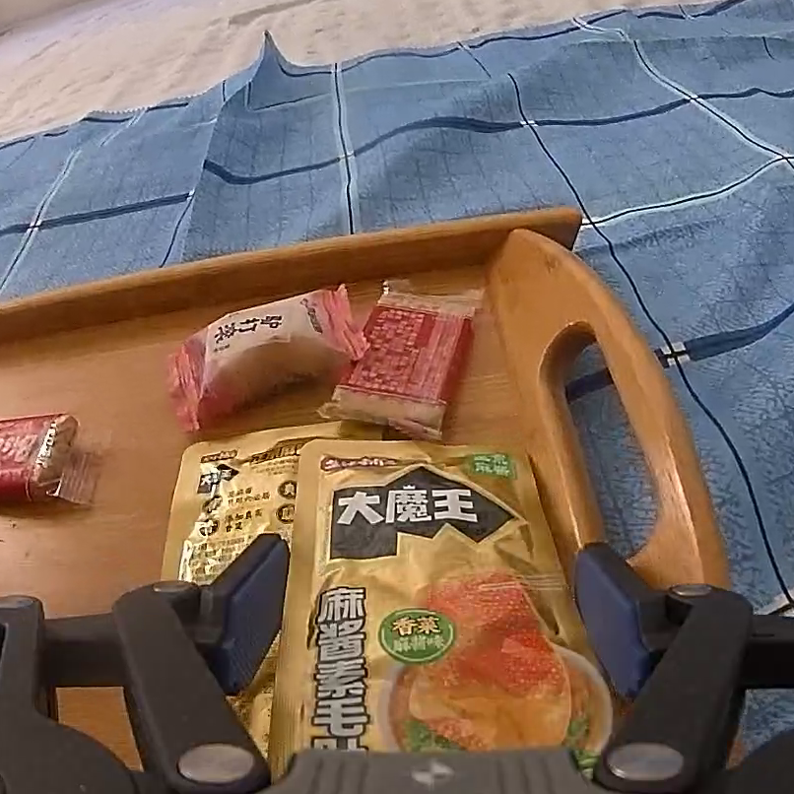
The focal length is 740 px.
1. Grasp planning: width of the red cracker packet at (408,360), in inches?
1.3 in
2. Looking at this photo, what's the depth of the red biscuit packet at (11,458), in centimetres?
22.2 cm
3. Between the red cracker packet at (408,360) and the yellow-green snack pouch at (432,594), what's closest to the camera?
The yellow-green snack pouch
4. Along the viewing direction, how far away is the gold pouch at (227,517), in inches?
7.8 in
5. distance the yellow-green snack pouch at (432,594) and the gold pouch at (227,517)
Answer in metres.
0.074 m
